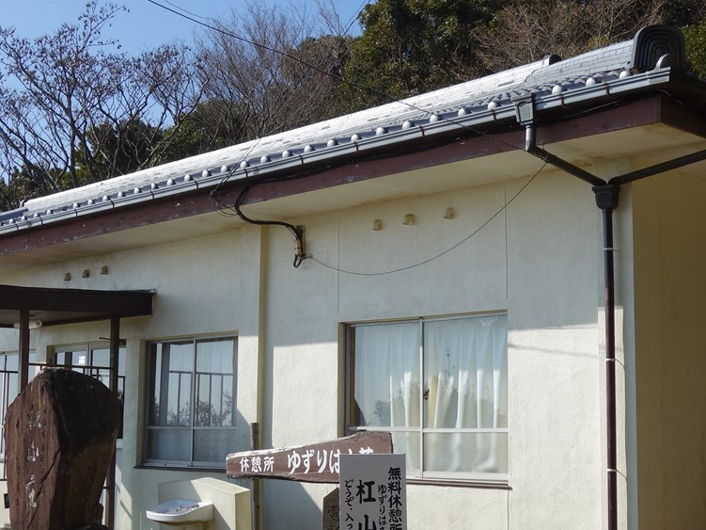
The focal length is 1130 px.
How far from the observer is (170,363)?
12361 mm

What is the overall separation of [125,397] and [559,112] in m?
6.77

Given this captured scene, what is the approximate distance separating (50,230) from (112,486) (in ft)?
9.38

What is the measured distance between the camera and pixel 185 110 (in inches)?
1174

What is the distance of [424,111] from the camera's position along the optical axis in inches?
393

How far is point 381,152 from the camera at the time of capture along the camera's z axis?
29.7 ft

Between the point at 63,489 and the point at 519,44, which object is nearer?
the point at 63,489

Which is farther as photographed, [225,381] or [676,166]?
[225,381]

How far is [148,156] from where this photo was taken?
2915 cm

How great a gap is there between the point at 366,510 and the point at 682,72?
11.6 feet

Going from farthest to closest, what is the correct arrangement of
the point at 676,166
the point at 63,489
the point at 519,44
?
the point at 519,44 → the point at 63,489 → the point at 676,166

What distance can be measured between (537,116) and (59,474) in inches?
211

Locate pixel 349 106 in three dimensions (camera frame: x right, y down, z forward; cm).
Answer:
(-9, -390, 2806)

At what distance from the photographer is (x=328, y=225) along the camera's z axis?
1058 centimetres

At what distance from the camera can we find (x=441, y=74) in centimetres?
2782

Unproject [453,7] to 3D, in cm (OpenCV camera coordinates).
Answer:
(256, -655, 2887)

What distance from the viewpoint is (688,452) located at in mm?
8421

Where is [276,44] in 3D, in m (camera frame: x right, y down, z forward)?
(-2.06, -5.96, 30.80)

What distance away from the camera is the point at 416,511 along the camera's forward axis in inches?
371

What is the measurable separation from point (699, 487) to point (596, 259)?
1901 mm

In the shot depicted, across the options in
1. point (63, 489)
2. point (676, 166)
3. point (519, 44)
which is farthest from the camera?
point (519, 44)

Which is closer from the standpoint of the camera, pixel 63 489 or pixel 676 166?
pixel 676 166

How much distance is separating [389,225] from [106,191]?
5.13 m
